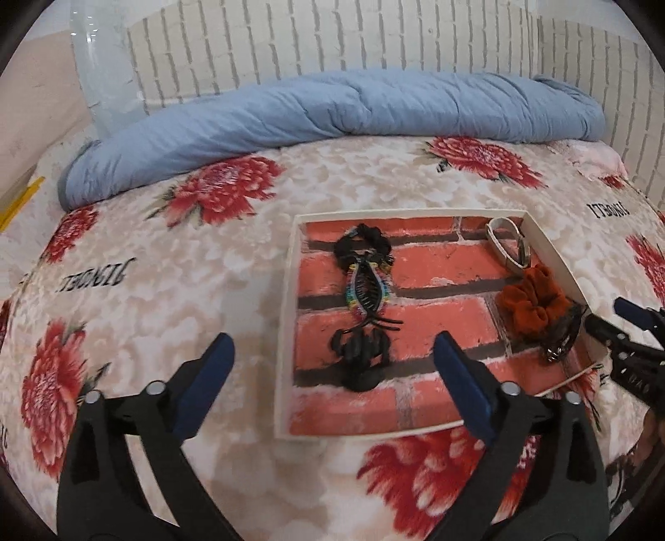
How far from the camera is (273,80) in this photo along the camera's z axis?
2.503ft

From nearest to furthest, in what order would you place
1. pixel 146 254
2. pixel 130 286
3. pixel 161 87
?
pixel 130 286
pixel 146 254
pixel 161 87

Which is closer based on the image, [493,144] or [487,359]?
[487,359]

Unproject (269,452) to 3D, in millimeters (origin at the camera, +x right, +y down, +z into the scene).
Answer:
(-48, 146, 156)

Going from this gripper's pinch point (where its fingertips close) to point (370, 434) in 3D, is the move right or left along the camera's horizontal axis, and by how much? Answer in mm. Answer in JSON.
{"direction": "right", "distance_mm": 30}

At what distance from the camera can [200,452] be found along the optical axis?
0.15m

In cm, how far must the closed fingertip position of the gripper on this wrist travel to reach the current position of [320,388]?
9.2

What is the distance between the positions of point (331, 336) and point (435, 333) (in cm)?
9.7

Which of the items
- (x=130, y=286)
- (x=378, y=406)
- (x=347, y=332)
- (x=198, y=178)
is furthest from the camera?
(x=198, y=178)

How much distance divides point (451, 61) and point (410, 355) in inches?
45.20

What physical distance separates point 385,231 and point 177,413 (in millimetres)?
293

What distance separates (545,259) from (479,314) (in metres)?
0.15

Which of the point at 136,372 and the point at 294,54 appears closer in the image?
the point at 136,372

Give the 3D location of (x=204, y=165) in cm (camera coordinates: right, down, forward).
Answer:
(-31.3, -24.4, 53.9)

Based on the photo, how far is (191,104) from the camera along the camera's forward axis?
1.909 ft

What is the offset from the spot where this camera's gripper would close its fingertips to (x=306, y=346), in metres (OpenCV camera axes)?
(-0.023, 0.038, 0.090)

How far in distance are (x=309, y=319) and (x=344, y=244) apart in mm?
95

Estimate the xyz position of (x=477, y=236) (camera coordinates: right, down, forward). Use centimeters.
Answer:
(19.4, -3.8, 30.4)

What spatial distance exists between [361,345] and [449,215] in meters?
0.21

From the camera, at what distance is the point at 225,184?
448 millimetres

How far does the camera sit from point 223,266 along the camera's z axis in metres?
0.30

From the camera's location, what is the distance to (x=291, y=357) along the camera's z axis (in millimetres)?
210

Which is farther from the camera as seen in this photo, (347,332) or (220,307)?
(220,307)

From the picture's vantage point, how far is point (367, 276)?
24.4cm

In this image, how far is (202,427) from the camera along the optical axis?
16.4cm

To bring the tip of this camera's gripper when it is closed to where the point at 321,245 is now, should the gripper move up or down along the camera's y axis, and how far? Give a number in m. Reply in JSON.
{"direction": "up", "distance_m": 0.058}

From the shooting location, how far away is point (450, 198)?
14.22 inches
